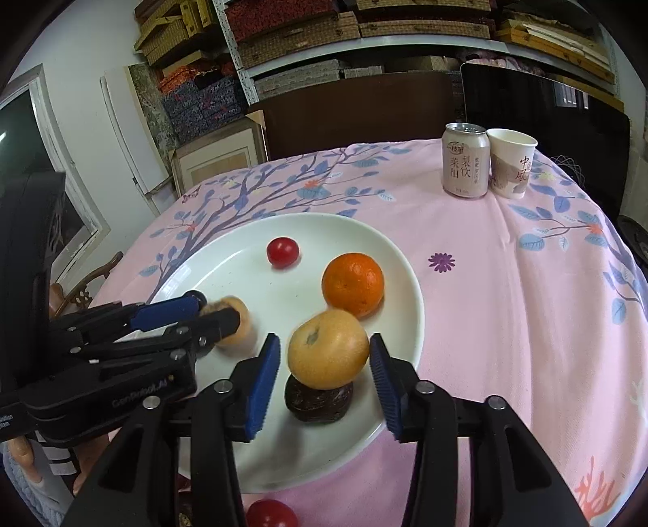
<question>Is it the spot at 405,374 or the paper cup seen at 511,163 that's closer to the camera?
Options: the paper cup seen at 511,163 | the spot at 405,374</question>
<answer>the spot at 405,374</answer>
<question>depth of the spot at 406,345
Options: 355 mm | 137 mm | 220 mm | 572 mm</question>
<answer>137 mm</answer>
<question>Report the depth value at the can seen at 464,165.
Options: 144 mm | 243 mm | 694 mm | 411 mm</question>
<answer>243 mm</answer>
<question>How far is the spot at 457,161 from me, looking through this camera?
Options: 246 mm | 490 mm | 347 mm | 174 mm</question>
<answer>246 mm</answer>
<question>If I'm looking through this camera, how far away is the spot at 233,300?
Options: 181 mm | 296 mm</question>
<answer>181 mm</answer>
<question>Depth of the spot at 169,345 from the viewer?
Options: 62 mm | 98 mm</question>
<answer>98 mm</answer>
